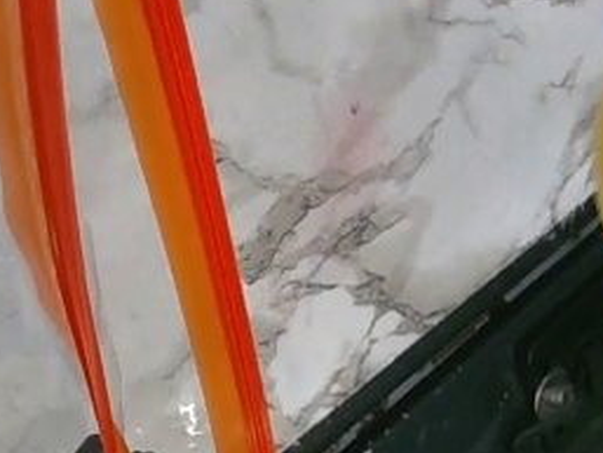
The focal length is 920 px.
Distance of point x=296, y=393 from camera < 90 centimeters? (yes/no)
Yes.
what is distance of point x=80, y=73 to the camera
About 28.7 centimeters.
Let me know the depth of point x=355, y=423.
About 39.1 centimeters.
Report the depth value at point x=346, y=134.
About 36.4 centimeters.
